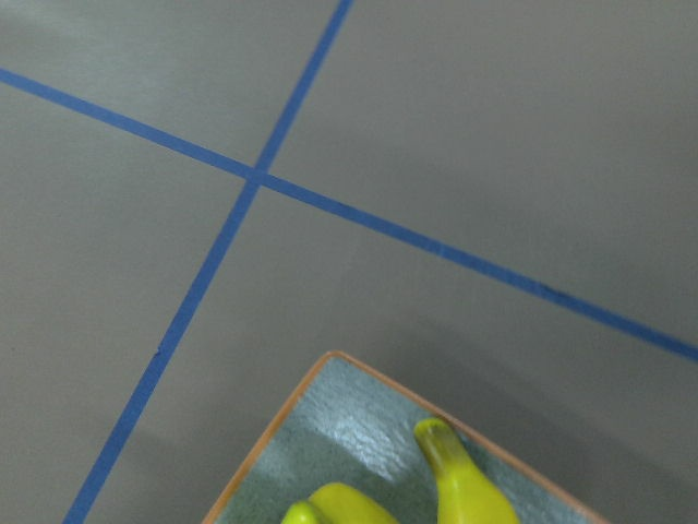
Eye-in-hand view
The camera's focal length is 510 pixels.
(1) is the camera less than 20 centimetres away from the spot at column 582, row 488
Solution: no
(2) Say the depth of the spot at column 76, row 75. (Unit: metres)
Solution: approx. 0.371 metres
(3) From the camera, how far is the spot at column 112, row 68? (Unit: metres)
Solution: approx. 0.375 metres
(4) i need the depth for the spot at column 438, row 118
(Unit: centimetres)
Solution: approx. 38.4 centimetres
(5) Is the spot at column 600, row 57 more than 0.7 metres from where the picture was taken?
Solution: no
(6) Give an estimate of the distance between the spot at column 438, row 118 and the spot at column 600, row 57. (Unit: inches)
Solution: approx. 6.1 inches
